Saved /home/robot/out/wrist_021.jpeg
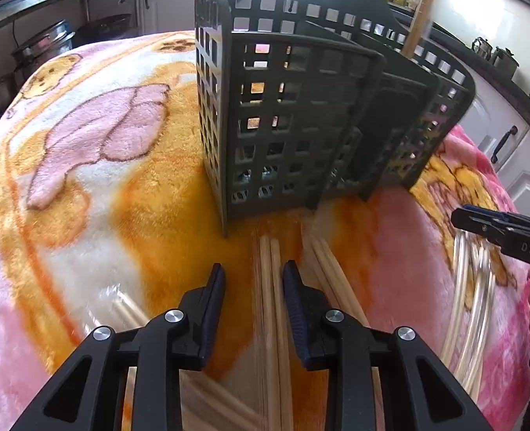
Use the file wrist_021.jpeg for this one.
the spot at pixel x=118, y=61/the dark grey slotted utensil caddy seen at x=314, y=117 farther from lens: spot at pixel x=118, y=61
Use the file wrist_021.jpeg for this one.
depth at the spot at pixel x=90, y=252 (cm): 11.4
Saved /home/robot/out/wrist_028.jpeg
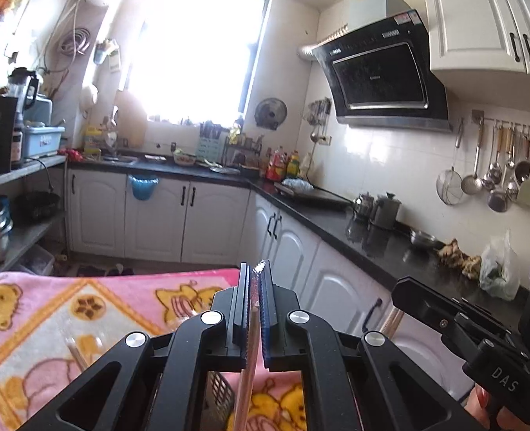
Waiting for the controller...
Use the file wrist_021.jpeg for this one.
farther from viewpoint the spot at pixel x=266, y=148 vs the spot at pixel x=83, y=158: spot at pixel x=83, y=158
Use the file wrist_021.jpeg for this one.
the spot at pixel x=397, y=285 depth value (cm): 13.6
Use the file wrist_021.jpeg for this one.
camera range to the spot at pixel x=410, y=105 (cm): 10.4
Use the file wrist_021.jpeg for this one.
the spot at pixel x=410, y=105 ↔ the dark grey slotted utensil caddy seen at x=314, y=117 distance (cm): 6.3
